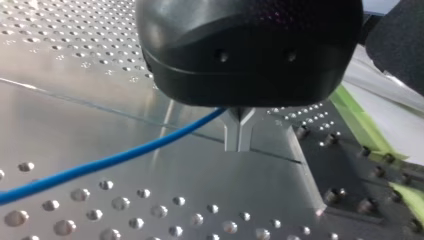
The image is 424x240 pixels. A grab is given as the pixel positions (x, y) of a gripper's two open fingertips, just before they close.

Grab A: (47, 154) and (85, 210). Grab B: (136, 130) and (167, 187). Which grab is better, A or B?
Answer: B

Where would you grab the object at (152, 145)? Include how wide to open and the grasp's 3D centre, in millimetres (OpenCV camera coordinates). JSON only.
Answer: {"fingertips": [[129, 141], [148, 174]], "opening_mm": 29, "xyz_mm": [-45, 16, 178]}

